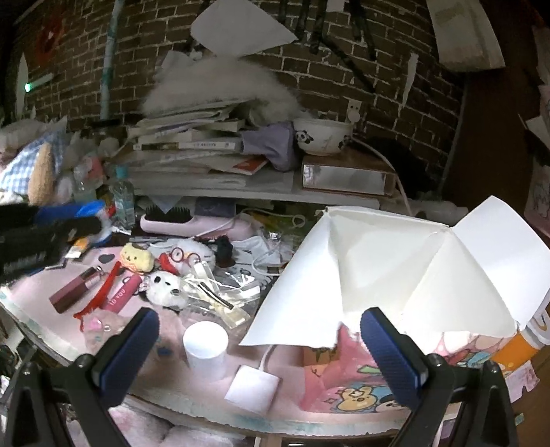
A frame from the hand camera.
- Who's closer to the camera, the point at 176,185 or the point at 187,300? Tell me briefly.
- Looks like the point at 187,300.
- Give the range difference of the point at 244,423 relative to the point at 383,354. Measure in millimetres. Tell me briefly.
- Just about 71 mm.
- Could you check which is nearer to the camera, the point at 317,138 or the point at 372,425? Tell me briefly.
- Closer: the point at 372,425
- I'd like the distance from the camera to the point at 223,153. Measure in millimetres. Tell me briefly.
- The camera is 429 mm from the point at 223,153.
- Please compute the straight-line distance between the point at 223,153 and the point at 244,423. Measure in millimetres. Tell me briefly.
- My estimate is 417 mm.
